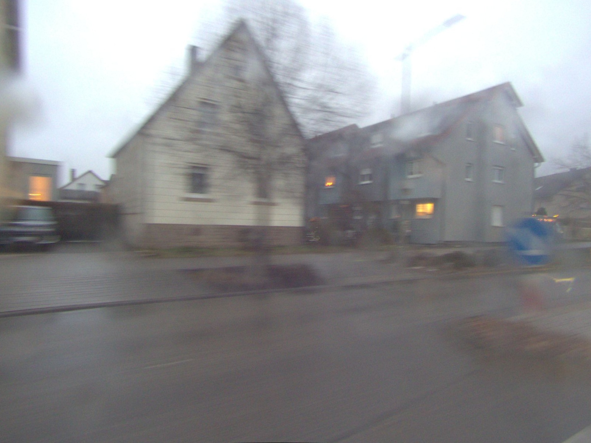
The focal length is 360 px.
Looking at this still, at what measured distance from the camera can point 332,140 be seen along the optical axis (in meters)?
9.47

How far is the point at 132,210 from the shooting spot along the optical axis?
1577 cm

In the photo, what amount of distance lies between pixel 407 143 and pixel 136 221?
11.4 metres

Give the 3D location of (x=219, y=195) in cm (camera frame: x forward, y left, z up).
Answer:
(1607, 338, 111)

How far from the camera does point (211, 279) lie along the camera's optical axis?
8.95 meters

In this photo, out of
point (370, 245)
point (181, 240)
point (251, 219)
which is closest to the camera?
point (181, 240)

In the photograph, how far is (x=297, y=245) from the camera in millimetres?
17415

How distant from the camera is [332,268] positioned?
37.5 ft

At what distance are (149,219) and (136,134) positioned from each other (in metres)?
3.61

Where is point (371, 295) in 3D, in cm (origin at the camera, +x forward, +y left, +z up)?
(789, -163, -153)

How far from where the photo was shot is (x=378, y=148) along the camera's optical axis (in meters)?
27.7

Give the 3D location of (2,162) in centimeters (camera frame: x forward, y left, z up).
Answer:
(1803, 1499, 291)

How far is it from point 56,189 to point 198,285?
18.6 metres

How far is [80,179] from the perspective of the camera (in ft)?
160

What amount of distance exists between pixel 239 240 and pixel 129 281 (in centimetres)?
849

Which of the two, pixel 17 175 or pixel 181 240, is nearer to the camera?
pixel 181 240

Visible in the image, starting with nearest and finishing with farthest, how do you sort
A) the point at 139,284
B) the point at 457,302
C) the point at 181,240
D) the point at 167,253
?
1. the point at 457,302
2. the point at 139,284
3. the point at 167,253
4. the point at 181,240

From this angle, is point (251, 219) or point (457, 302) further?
point (251, 219)

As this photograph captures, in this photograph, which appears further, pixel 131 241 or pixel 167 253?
pixel 131 241

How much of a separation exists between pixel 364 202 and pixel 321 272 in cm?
1084

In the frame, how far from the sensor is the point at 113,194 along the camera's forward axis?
67.1ft

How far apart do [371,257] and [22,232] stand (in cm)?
1259

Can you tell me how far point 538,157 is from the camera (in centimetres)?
3047
